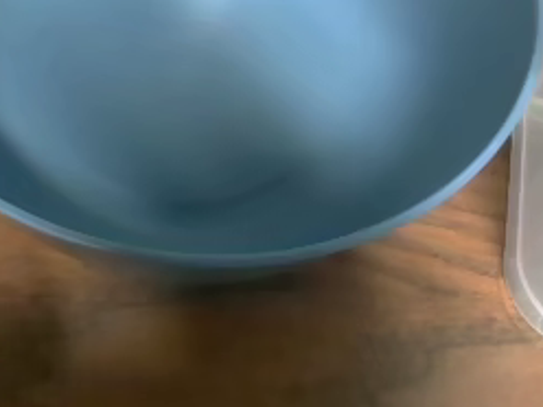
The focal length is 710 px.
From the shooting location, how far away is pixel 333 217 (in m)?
0.191

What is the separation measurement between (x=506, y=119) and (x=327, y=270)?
0.240 feet

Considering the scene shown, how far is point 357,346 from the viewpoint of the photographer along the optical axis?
0.659 ft

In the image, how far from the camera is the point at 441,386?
0.201m

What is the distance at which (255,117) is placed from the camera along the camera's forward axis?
215 mm

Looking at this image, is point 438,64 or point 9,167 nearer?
point 9,167

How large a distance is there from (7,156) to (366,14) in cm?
12.1

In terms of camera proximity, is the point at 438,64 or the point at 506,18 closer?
the point at 506,18

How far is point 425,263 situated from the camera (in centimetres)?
21.4

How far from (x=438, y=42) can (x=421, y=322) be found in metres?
0.080

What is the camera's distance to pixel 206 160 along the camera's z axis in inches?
8.12

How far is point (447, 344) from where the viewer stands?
206 mm

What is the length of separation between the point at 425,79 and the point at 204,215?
0.075 meters

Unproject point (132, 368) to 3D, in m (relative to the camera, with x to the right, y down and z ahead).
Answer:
(-0.036, 0.042, 0.187)

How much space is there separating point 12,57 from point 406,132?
0.117m

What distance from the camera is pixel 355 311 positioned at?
20.5 centimetres

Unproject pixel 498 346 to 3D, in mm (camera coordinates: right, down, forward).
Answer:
(63, 40, 209)

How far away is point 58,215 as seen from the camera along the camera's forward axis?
0.180 metres

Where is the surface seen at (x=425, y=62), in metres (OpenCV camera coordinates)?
(0.045, -0.042, 0.210)

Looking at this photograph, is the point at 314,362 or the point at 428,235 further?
the point at 428,235

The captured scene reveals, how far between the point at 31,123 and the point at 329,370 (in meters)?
0.108
